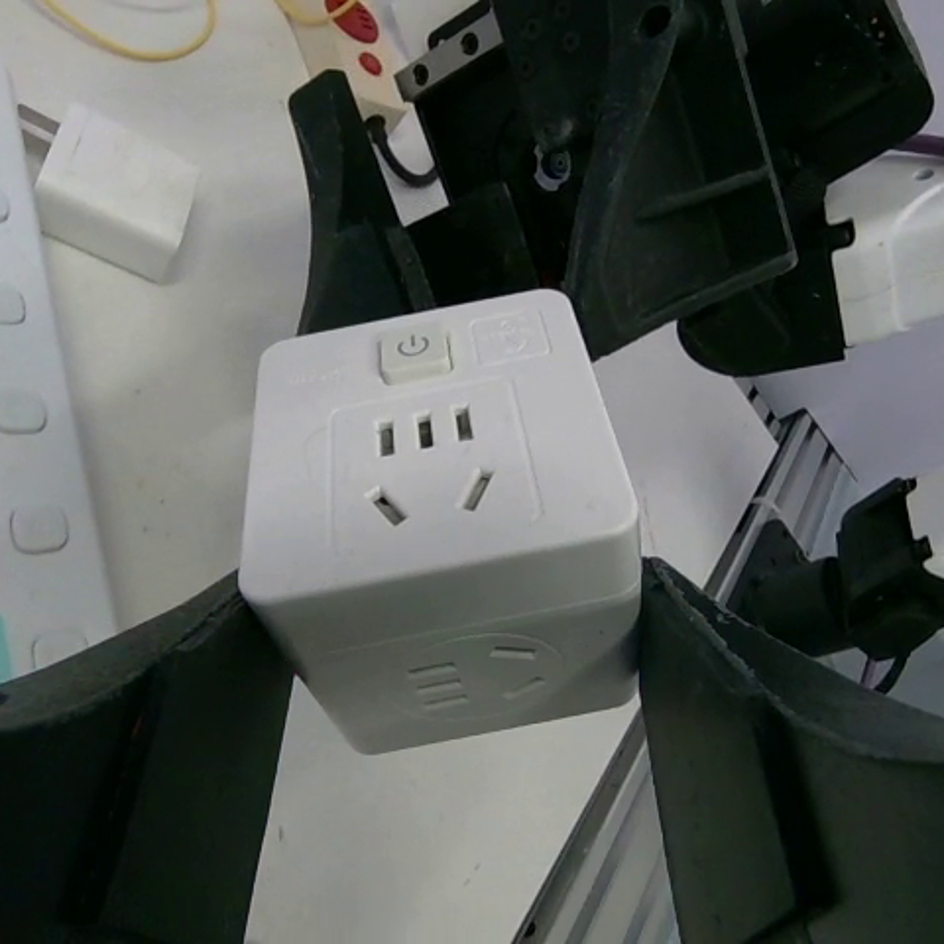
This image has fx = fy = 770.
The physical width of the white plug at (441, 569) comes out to 57 mm.
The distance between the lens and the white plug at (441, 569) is 107 mm.
